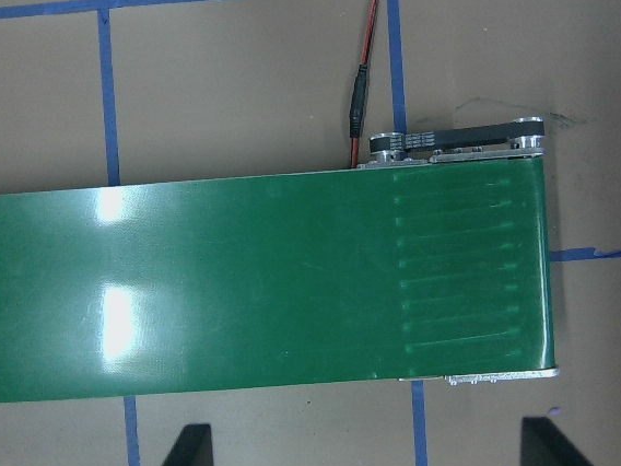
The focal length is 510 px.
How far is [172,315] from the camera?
362 millimetres

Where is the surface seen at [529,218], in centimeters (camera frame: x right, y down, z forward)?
(15.4, -1.0, 34.9)

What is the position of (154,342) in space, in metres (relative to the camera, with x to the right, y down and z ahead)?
(-0.110, 0.078, 0.362)

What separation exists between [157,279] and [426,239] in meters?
0.19

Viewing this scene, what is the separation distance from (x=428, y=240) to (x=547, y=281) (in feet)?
0.29

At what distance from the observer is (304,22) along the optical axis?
422 mm

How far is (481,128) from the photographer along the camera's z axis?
35.7 cm

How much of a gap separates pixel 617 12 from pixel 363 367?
0.35 metres

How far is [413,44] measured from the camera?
0.42 metres

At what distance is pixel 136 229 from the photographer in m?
0.36

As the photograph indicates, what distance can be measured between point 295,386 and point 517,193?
0.770 feet

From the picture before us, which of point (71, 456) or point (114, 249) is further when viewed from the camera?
point (71, 456)

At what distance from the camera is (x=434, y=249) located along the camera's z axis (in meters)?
0.35

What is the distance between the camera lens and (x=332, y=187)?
355 millimetres

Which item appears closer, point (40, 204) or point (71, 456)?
point (40, 204)

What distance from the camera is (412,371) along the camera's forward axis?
35.0 cm

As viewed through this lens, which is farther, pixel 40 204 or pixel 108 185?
pixel 108 185

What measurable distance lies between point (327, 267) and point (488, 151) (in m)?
0.14

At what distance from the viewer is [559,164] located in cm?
41.2

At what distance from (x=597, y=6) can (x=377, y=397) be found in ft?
1.22

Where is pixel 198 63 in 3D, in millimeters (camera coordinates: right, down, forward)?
(-93, -141, 427)
